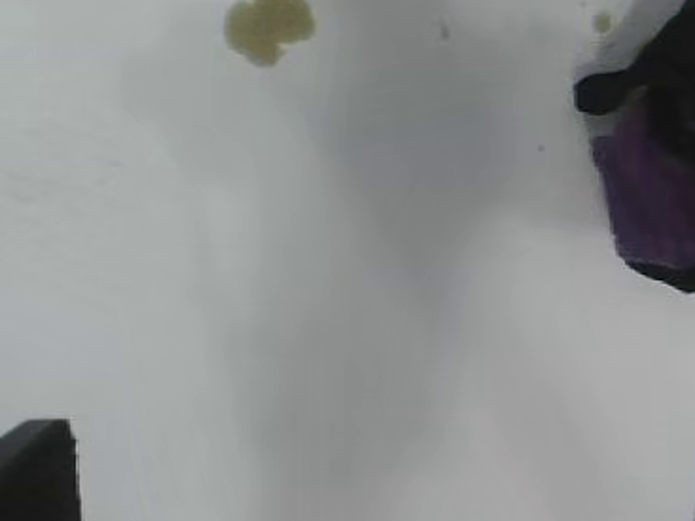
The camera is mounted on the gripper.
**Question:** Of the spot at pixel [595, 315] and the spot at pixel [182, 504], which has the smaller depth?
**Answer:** the spot at pixel [595, 315]

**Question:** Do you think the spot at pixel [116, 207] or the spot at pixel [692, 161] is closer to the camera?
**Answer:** the spot at pixel [692, 161]

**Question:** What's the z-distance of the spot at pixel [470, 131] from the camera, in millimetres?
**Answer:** about 322 mm

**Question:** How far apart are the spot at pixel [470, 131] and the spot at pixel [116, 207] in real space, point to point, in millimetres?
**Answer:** about 157 mm

